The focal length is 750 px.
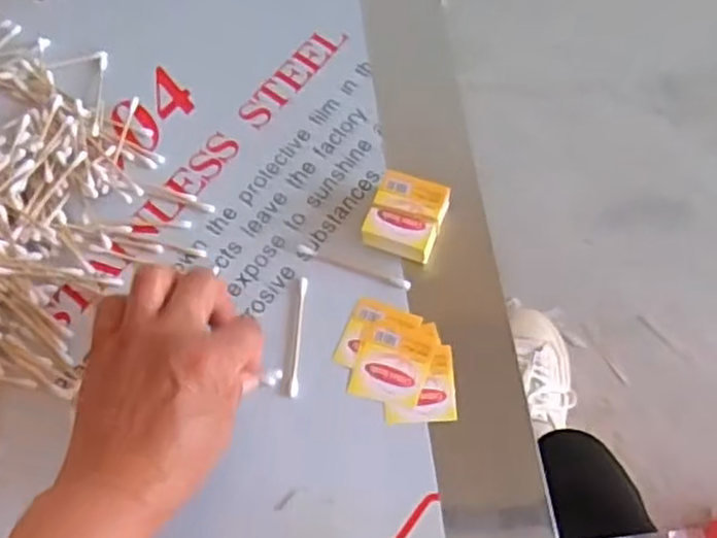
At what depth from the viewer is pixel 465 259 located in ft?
1.48

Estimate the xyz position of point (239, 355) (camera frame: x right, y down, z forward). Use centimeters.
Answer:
(-5.8, 4.2, 36.7)

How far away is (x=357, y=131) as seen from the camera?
0.49 metres

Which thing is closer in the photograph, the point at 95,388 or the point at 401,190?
the point at 95,388

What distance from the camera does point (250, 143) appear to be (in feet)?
1.62

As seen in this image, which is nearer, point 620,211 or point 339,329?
point 339,329

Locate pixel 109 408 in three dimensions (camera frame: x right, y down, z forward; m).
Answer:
(-0.115, 0.064, 0.347)

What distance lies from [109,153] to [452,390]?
264mm

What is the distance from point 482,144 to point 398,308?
25.97 inches

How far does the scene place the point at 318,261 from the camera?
454 millimetres

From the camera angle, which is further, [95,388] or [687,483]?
[687,483]

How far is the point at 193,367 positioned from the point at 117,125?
0.725 ft

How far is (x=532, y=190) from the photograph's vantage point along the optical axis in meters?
1.02

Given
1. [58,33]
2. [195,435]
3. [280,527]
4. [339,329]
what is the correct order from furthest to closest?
1. [58,33]
2. [339,329]
3. [280,527]
4. [195,435]

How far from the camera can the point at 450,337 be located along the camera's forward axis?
43.2 cm

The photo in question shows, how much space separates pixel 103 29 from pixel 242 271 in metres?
0.22

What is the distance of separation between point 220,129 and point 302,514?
252 mm

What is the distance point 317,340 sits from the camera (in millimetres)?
433

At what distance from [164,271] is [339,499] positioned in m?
0.15

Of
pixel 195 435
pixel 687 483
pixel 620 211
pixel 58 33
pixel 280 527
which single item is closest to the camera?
pixel 195 435

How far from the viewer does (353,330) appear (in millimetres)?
435

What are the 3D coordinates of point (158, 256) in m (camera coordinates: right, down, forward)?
(-0.123, -0.008, 0.460)

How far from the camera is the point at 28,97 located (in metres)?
0.51
